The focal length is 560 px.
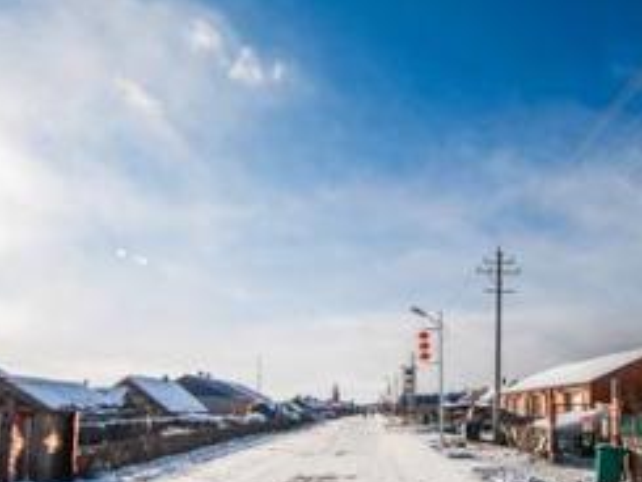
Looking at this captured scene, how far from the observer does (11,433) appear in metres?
15.1

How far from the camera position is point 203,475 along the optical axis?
17147mm

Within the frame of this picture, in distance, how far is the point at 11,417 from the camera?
606 inches

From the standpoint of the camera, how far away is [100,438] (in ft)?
108

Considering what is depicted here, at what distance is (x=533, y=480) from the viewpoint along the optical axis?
14.4 meters

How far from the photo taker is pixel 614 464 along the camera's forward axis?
13160 mm

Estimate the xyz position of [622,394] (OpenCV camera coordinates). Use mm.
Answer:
(20015, 10357, 33285)

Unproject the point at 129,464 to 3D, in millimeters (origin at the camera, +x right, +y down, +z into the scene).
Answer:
(-6911, 8577, 20312)

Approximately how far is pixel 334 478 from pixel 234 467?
5.26 m

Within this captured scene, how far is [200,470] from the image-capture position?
61.8 ft

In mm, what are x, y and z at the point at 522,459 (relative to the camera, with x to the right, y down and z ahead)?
(8411, 9204, 20812)

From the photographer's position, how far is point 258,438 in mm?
39565

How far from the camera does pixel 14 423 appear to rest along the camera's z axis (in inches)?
605
